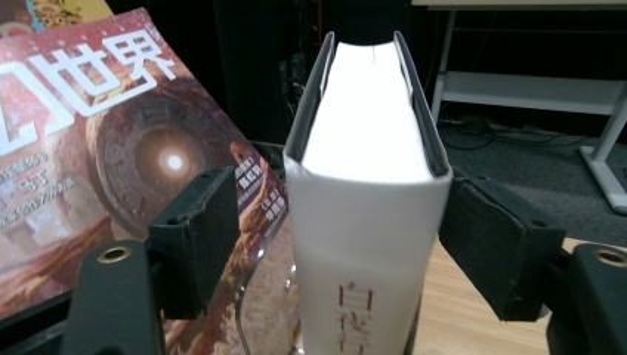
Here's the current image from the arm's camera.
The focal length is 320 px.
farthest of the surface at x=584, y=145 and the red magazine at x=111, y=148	the surface at x=584, y=145
